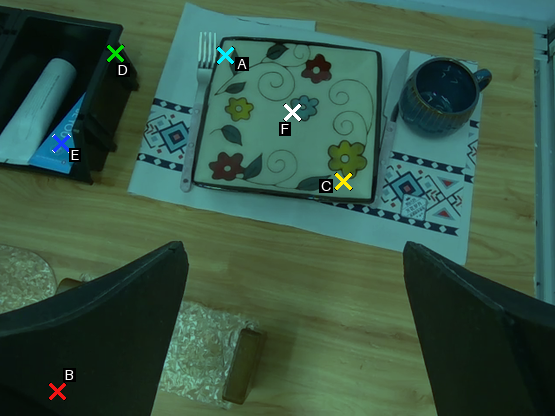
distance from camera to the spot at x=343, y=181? approx. 43.0 centimeters
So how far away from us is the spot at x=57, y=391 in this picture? approx. 7.2 centimeters
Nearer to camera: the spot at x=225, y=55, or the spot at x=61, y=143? the spot at x=61, y=143
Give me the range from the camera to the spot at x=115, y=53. approx. 43.0 centimeters
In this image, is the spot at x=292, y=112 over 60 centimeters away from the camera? no
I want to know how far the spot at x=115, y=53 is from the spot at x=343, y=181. approx. 29.8 centimeters
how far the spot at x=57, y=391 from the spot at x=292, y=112 approx. 42.4 centimeters
